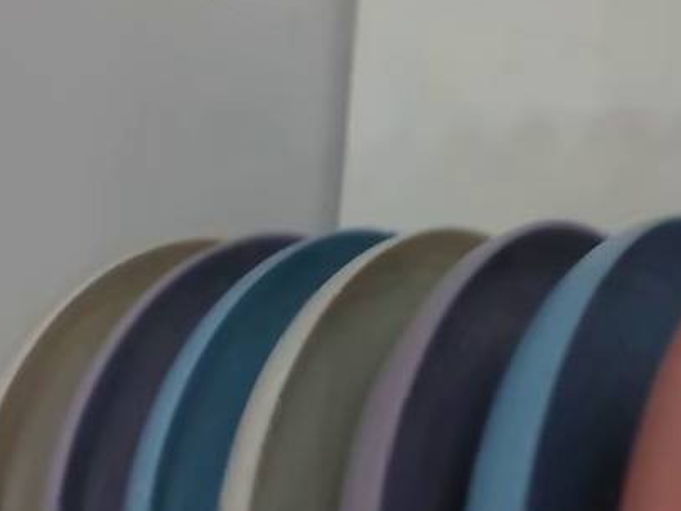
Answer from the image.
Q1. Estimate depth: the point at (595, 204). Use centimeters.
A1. Approximately 45.4 cm.

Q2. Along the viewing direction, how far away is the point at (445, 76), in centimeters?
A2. Close to 51.7 cm.

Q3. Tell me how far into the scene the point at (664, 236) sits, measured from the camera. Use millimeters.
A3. About 284 mm from the camera.

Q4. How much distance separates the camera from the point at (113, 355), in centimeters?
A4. Estimated at 32.9 cm.

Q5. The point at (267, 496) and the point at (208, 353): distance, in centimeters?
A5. Roughly 5.1 cm in a straight line.

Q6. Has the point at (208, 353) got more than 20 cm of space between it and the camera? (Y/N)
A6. Y.

